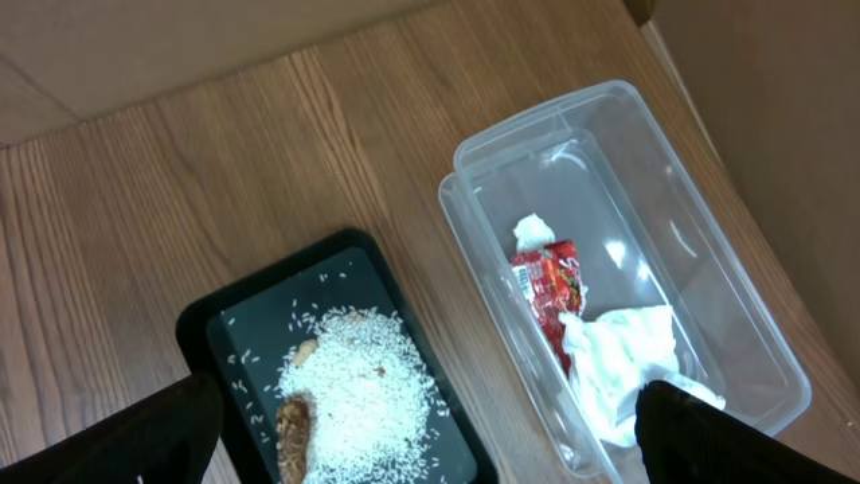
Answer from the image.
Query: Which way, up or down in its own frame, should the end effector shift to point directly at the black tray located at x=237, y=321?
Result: down
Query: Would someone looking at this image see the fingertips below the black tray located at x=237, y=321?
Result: yes
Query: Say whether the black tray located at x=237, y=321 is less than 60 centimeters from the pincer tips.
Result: yes
